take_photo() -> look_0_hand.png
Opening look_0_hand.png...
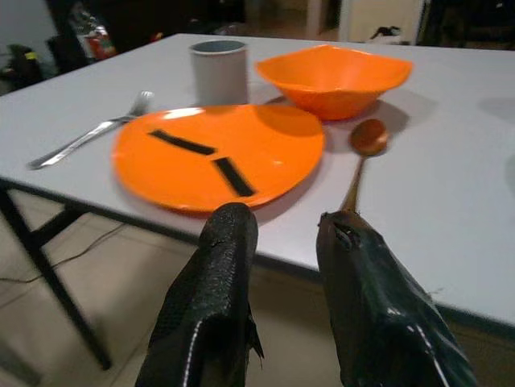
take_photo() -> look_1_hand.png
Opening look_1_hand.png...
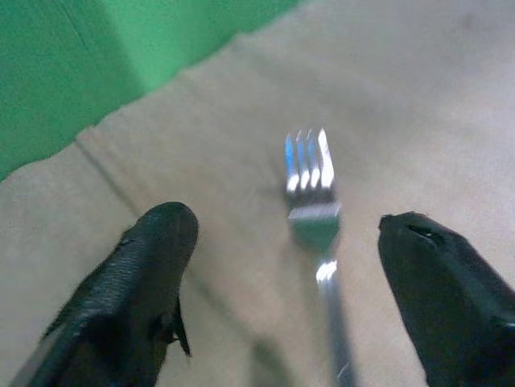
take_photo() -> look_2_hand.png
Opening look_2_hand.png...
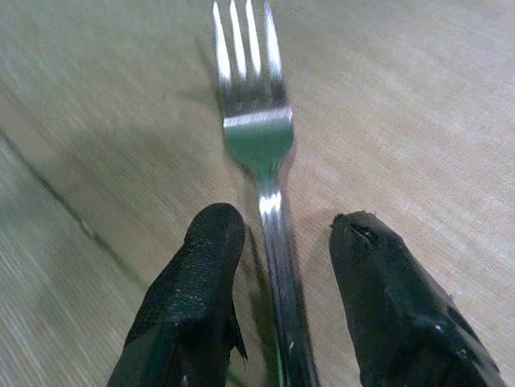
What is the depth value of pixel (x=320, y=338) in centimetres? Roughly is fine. Roughly 10 cm from the viewpoint.
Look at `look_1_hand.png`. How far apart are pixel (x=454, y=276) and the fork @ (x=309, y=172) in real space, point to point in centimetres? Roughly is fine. About 14 cm, straight-line.
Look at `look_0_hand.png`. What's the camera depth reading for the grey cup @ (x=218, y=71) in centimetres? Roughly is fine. Looks like 43 cm.
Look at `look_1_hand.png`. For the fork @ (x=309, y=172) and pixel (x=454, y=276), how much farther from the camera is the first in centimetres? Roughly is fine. Something like 14 cm.
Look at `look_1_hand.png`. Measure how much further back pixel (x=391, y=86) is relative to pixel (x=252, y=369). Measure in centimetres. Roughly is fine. Pixel (x=391, y=86) is farther by 9 cm.
